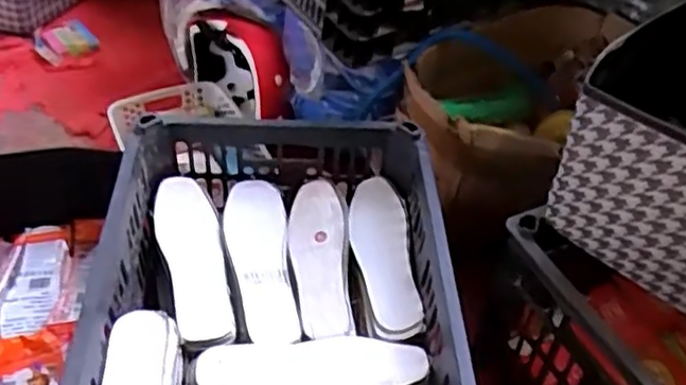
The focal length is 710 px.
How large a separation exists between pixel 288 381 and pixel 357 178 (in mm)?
305

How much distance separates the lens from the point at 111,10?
1.449 m

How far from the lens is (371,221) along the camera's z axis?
0.869m

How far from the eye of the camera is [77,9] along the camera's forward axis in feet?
4.838

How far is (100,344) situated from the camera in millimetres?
661

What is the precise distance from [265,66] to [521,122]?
42.0cm

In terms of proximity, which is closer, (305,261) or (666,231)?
(666,231)

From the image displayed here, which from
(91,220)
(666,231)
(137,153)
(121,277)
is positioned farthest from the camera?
(91,220)

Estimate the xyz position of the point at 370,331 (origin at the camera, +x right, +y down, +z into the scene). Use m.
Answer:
(0.029, 0.148, 0.757)

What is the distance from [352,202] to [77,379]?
1.279 ft

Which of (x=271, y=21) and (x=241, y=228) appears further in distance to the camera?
(x=271, y=21)

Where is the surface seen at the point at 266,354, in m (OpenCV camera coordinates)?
(-0.076, 0.163, 0.714)

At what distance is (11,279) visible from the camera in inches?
37.67

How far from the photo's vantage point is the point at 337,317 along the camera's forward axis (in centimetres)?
76.9

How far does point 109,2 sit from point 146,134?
76.1 cm

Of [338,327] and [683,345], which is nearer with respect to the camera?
[338,327]

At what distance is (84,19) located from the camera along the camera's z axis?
56.78 inches

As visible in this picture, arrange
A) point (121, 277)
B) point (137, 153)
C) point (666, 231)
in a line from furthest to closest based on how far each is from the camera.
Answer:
point (137, 153) → point (121, 277) → point (666, 231)

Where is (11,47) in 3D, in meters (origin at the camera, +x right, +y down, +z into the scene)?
(-0.677, -0.296, 1.459)

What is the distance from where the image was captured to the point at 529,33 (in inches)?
42.38

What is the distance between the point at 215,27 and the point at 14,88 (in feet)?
1.517

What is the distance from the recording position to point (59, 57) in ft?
4.695

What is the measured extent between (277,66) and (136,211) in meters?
0.442
